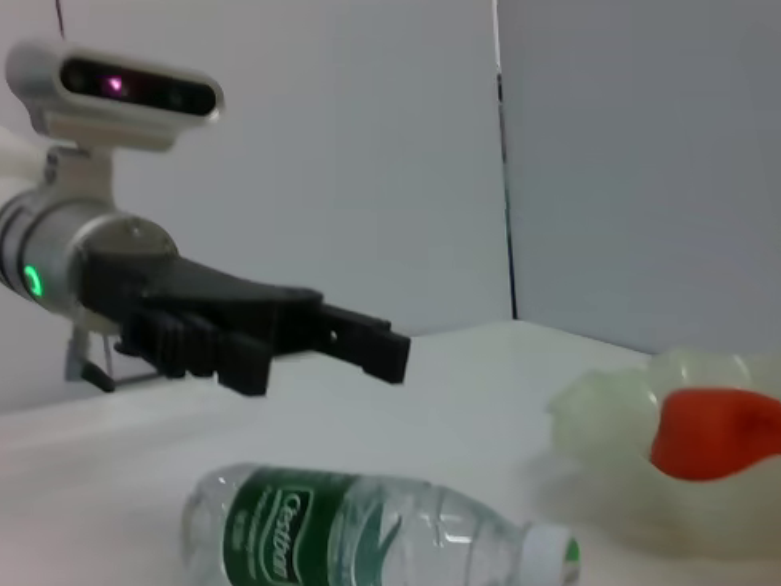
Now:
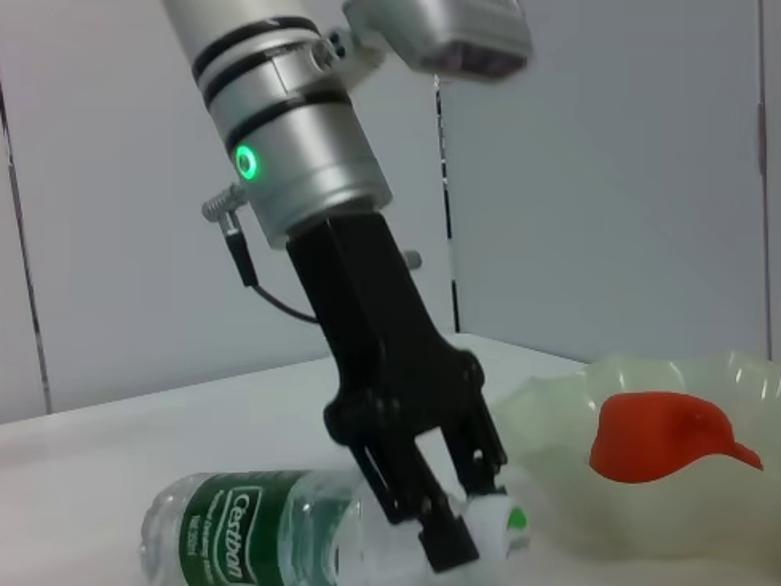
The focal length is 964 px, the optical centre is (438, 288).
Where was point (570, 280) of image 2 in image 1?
[632, 270]
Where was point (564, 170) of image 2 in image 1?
[628, 158]
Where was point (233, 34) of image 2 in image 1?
moved
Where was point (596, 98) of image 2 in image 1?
[662, 84]
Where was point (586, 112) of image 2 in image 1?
[652, 99]
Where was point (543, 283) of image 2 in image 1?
[604, 273]
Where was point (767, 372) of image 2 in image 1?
out of view
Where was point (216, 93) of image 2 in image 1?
moved
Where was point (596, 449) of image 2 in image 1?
[657, 444]
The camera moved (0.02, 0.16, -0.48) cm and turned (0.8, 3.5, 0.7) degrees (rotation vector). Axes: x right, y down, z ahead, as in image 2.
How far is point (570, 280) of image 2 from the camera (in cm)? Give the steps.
In image 1: (632, 270)
Lens distortion: small
With the camera's turn undone = (632, 270) rotated by (-0.8, -3.5, -0.7) degrees = (571, 282)
Parallax in y = 282 - 280 = 2 px, too small to triangulate
Depth ≈ 85.9 cm
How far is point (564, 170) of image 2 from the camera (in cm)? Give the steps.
In image 1: (628, 158)
Lens distortion: small
With the camera's turn undone = (628, 158) rotated by (-0.8, -3.5, -0.7) degrees = (566, 171)
Parallax in x = 566 - 564 = 2 px, too small to triangulate
Depth ≈ 84.1 cm
